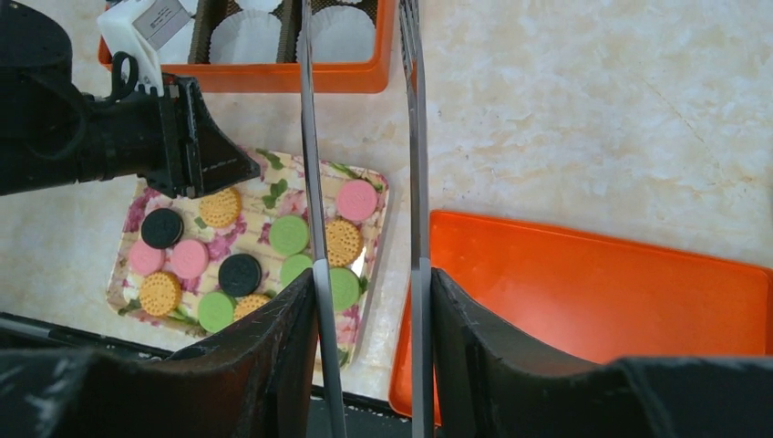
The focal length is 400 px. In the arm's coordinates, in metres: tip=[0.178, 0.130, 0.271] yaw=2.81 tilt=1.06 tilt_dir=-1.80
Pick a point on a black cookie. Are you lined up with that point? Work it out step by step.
Black cookie: pixel (162, 224)
Spot straight below the gripper: (424, 289)
Gap right in the image ≈ -0.295 m
Gap up in the image ≈ 0.071 m
Image right, in the arm's axes = (cos(yaw), sin(yaw)) = (cos(2.81), sin(2.81)) = (-0.946, 0.326)
Image up, in the arm's axes = (-sin(yaw), cos(yaw)) = (-0.326, -0.946)
Move = gap right × image right + gap up × image up = -0.295 × (-0.946, 0.326) + 0.071 × (-0.326, -0.946) = (0.256, -0.163) m
New position = tip + move = (0.178, 0.130) + (0.256, -0.163) = (0.434, -0.033) m
Length of the move = √(0.256² + (-0.163)²) = 0.303 m
Lined up (within 0.02 m)? 0.303 ≥ 0.02, so no
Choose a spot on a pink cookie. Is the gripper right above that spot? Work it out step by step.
Pink cookie: pixel (358, 196)
Spot straight below the gripper: (424, 289)
Gap right in the image ≈ -0.068 m
Gap up in the image ≈ 0.096 m
Image right, in the arm's axes = (cos(yaw), sin(yaw)) = (cos(2.81), sin(2.81)) = (-0.946, 0.326)
Image up, in the arm's axes = (-sin(yaw), cos(yaw)) = (-0.326, -0.946)
Move = gap right × image right + gap up × image up = -0.068 × (-0.946, 0.326) + 0.096 × (-0.326, -0.946) = (0.033, -0.113) m
New position = tip + move = (0.178, 0.130) + (0.033, -0.113) = (0.211, 0.017) m
Length of the move = √(0.033² + (-0.113)²) = 0.118 m
Lined up (within 0.02 m)? 0.118 ≥ 0.02, so no
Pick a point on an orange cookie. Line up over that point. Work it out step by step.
Orange cookie: pixel (159, 289)
Spot straight below the gripper: (424, 289)
Gap right in the image ≈ -0.295 m
Gap up in the image ≈ -0.003 m
Image right, in the arm's axes = (cos(yaw), sin(yaw)) = (cos(2.81), sin(2.81)) = (-0.946, 0.326)
Image up, in the arm's axes = (-sin(yaw), cos(yaw)) = (-0.326, -0.946)
Move = gap right × image right + gap up × image up = -0.295 × (-0.946, 0.326) + (-0.003) × (-0.326, -0.946) = (0.280, -0.093) m
New position = tip + move = (0.178, 0.130) + (0.280, -0.093) = (0.458, 0.037) m
Length of the move = √(0.280² + (-0.093)²) = 0.295 m
Lined up already (within 0.02 m)? 0.295 ≥ 0.02, so no
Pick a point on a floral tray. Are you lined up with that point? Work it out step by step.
Floral tray: pixel (274, 192)
Spot straight below the gripper: (424, 289)
Gap right in the image ≈ -0.165 m
Gap up in the image ≈ 0.105 m
Image right, in the arm's axes = (cos(yaw), sin(yaw)) = (cos(2.81), sin(2.81)) = (-0.946, 0.326)
Image up, in the arm's axes = (-sin(yaw), cos(yaw)) = (-0.326, -0.946)
Move = gap right × image right + gap up × image up = -0.165 × (-0.946, 0.326) + 0.105 × (-0.326, -0.946) = (0.122, -0.153) m
New position = tip + move = (0.178, 0.130) + (0.122, -0.153) = (0.300, -0.023) m
Length of the move = √(0.122² + (-0.153)²) = 0.196 m
Lined up (within 0.02 m)? 0.196 ≥ 0.02, so no
